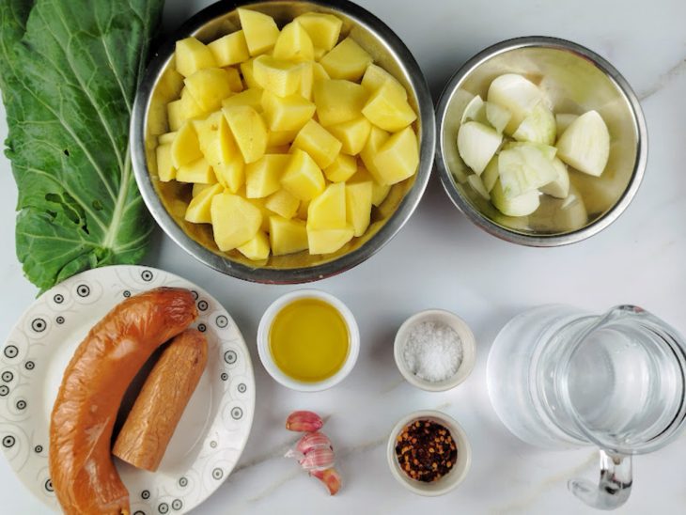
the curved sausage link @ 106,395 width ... 43mm
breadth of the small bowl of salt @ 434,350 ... 61mm
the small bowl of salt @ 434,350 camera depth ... 709mm
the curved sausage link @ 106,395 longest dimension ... 165mm
